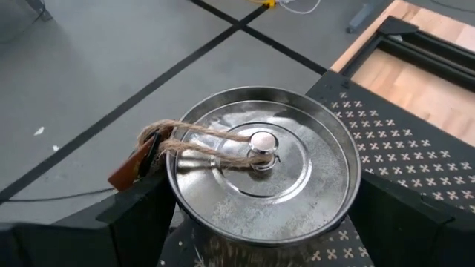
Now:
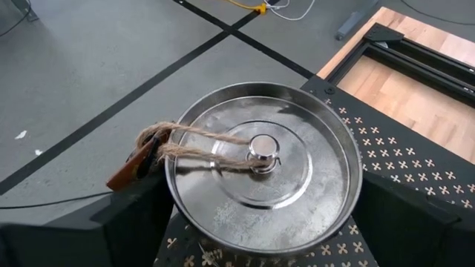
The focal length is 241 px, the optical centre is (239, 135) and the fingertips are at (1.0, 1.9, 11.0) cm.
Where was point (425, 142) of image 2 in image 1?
[441, 133]
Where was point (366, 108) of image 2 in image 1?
[380, 101]
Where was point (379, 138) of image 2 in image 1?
[395, 130]
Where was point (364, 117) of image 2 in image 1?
[379, 110]
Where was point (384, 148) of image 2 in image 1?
[399, 140]
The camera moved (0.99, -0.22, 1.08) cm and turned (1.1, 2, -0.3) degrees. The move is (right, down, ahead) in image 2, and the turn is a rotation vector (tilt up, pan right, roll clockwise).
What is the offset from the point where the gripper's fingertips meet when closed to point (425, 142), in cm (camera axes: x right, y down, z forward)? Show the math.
In image 1: (441, 133)
Lens distortion: small
Corrected for the turn = (441, 133) rotated by (-1.1, -2, 0.3) degrees = (427, 139)
Parallax in y = 139 - 142 = -3 px, too small to triangulate
Estimated depth: about 20.4 cm
Right of the camera: about 16.0 cm
Down from the camera: about 0.5 cm
Offset = (right, down, depth) - fingertips = (16.0, 0.5, 20.4) - (1.0, 1.9, 11.0) = (15.0, -1.4, 9.4) cm
Is that point where the fingertips would close? no
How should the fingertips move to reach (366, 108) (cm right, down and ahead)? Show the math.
In image 1: (380, 101)
Lens distortion: small
Corrected for the turn = (380, 101) rotated by (-1.1, -2, 0.3) degrees = (369, 107)
Parallax in x = 369 - 366 = 3 px, too small to triangulate
Estimated depth: about 22.3 cm
Right of the camera = (x - centre x) * depth / focal length = (366 - 239) * 22.3 / 241 = 11.8 cm
Down from the camera = (y - centre y) * depth / focal length = (108 - 135) * 22.3 / 241 = -2.5 cm
Offset = (right, down, depth) - fingertips = (11.8, -2.5, 22.3) - (1.0, 1.9, 11.0) = (10.8, -4.4, 11.3) cm
Is that point where the fingertips would close? no
